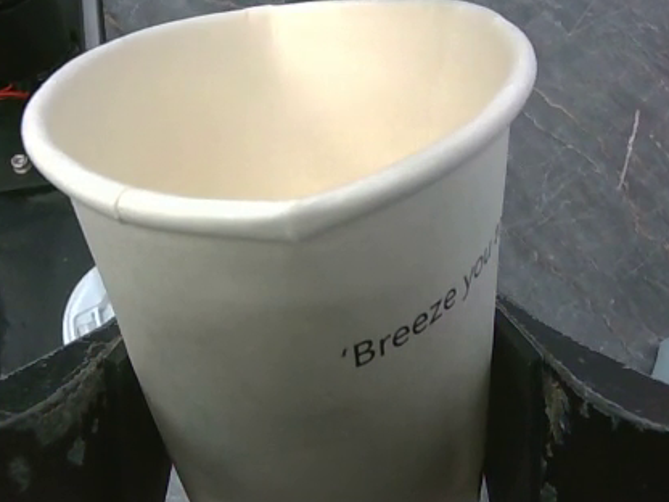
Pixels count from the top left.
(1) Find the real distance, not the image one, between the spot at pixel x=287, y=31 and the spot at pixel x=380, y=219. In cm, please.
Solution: 8.9
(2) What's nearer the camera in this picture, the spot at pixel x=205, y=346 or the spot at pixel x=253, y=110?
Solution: spot at pixel x=205, y=346
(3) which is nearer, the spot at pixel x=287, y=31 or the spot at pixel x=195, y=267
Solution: spot at pixel x=195, y=267
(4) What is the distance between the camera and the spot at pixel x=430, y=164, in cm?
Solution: 6.2
